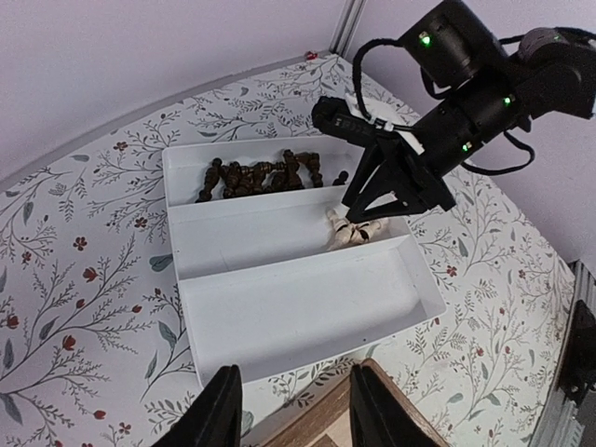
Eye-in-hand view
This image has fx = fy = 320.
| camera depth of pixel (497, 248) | 43.8 cm |
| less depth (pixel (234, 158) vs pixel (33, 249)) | pixel (33, 249) |
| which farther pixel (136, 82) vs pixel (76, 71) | pixel (136, 82) |
